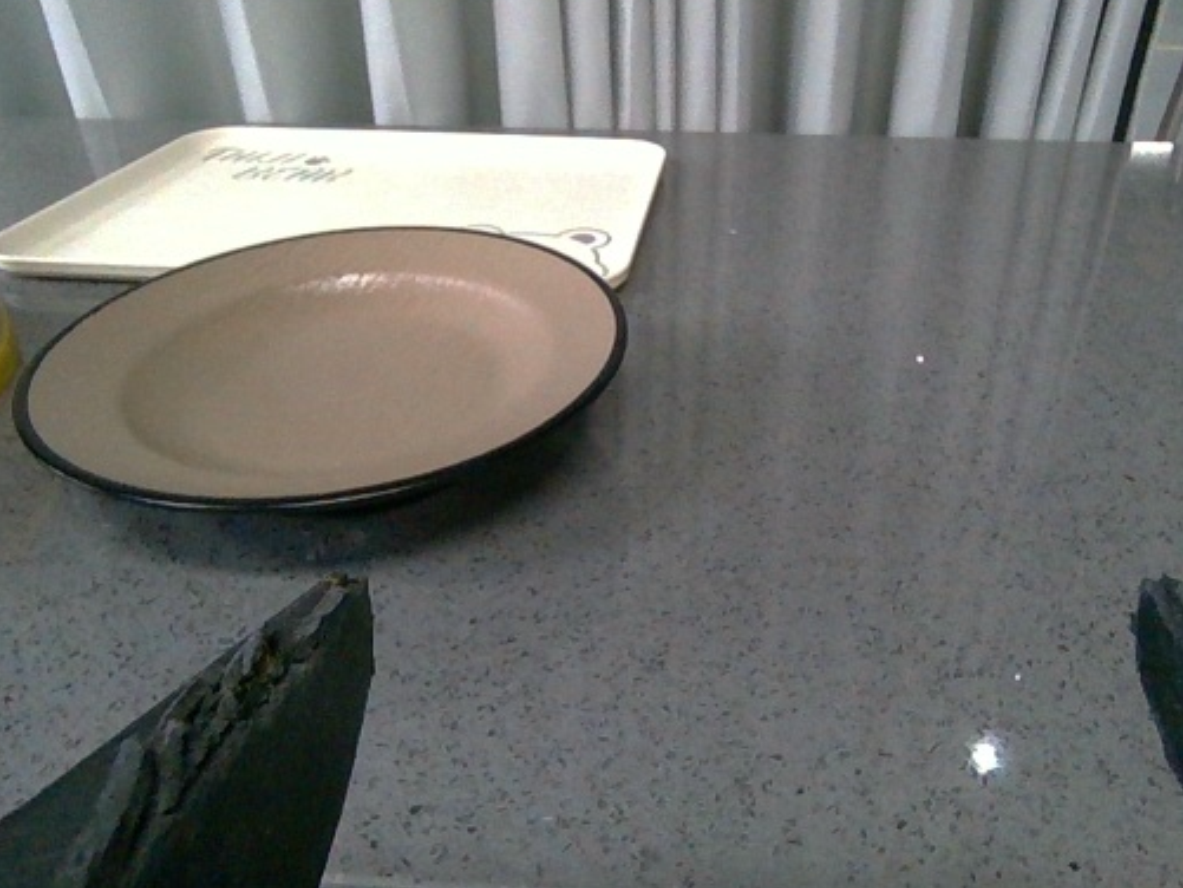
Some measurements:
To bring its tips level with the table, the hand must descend 14.7 cm.
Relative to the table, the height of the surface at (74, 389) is 4.5 cm.
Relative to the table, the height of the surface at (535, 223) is 0.0 cm.
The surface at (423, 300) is 3.0 cm above the table.
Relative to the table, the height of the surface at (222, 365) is 2.6 cm.
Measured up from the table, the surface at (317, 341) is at 2.3 cm.
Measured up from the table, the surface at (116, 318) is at 4.8 cm.
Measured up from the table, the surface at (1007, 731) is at 0.0 cm.
